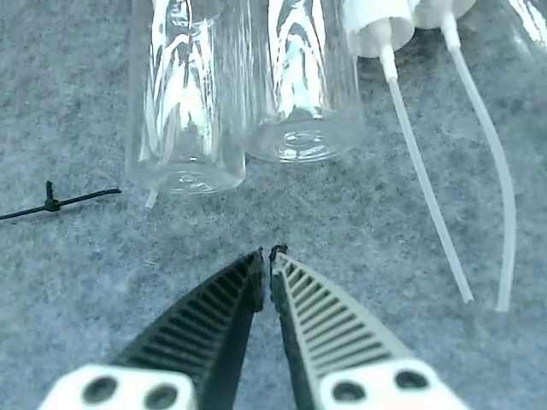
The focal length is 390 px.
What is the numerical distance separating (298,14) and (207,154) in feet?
0.182

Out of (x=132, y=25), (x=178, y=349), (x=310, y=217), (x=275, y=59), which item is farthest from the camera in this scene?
(x=132, y=25)

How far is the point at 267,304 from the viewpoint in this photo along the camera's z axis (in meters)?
0.146

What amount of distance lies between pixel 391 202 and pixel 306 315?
0.063m

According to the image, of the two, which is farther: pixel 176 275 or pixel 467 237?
pixel 176 275

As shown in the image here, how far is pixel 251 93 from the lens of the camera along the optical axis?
0.129 meters

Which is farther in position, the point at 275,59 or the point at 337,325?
the point at 275,59

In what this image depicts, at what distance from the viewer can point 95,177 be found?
0.569ft

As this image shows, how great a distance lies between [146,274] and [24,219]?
0.069 m

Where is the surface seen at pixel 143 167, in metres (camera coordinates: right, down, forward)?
(-0.043, -0.012, 0.129)

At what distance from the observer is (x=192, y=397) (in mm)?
73

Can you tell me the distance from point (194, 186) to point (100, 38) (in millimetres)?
95

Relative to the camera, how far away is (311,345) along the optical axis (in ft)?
0.290

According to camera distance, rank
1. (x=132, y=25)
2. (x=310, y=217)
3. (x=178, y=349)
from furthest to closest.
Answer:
(x=132, y=25) > (x=310, y=217) > (x=178, y=349)

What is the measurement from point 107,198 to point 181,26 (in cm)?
8.1

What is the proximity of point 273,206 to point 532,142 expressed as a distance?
0.095m

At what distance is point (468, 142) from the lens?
0.140 metres

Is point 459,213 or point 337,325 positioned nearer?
point 337,325

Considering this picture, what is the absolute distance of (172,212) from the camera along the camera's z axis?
6.37 inches

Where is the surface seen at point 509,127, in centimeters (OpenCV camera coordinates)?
(8.4, -2.7, 13.8)

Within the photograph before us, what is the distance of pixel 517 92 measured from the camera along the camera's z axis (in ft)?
0.455

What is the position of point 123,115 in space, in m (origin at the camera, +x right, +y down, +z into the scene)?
(-0.068, -0.040, 0.175)

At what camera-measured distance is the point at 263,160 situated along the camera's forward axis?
15.7cm
